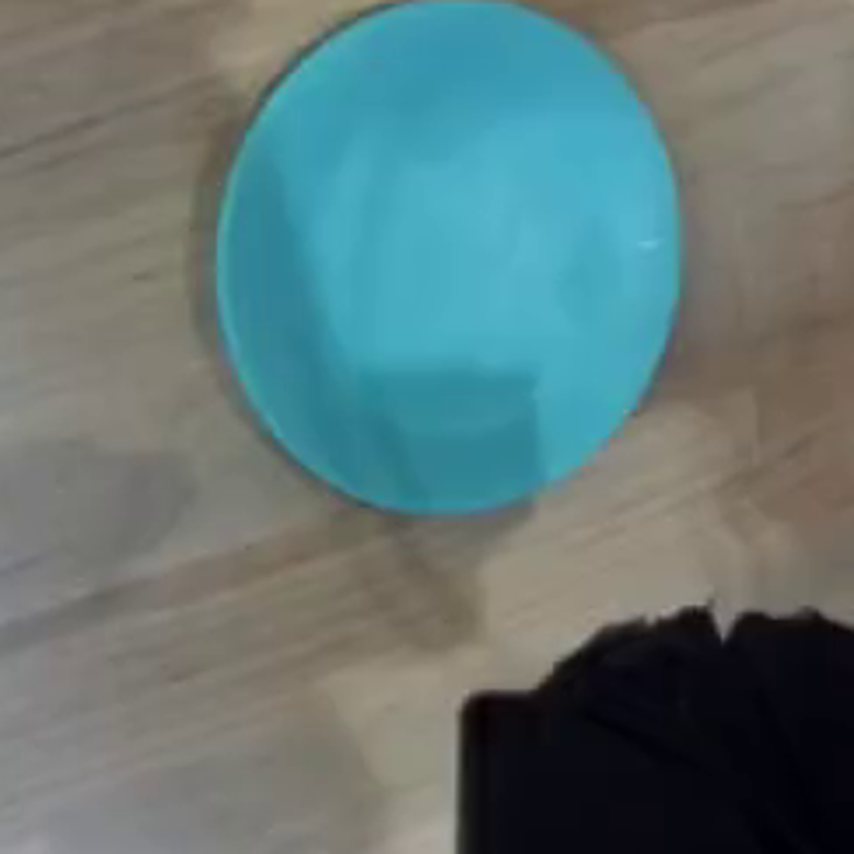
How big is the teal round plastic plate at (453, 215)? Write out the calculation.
True size ≈ 11.4 cm
Edge pixels: (449, 1), (449, 512)
Size in pixels = 512 - 1 = 511 px
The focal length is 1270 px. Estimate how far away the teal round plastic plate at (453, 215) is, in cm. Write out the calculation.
Distance = focal length * true size / size in pixels = 1270 * 11.4 / 511 = 28.3 cm
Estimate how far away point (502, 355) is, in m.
0.30
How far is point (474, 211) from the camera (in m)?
0.29
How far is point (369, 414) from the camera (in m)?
0.29
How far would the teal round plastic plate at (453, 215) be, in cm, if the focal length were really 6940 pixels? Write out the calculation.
Distance = focal length * true size / size in pixels = 6940 * 11.4 / 511 = 154.8 cm
